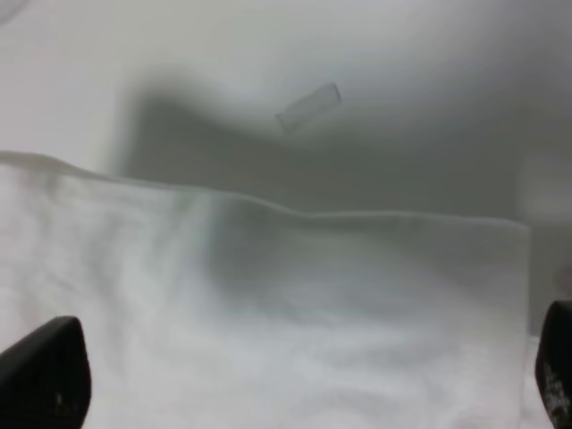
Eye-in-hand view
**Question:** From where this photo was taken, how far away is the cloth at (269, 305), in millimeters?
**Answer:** That's 223 millimeters.

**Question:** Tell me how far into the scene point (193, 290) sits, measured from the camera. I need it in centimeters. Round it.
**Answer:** Estimated at 22 centimeters.

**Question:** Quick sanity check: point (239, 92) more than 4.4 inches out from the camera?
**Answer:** yes

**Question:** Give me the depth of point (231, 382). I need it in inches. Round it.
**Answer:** Maybe 9 inches.

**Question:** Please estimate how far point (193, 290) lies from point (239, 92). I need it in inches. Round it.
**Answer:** That's roughly 3 inches.

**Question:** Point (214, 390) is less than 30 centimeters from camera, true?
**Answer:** yes

